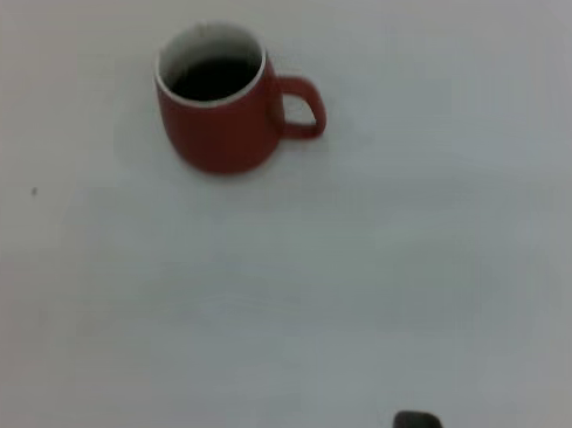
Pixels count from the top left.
Grasp planning: width of the red cup seen at (225, 136)? A rough figure will do.
roughly 9 centimeters
please estimate depth for the red cup seen at (225, 136)
A rough figure will do.
Somewhere near 52 centimeters.
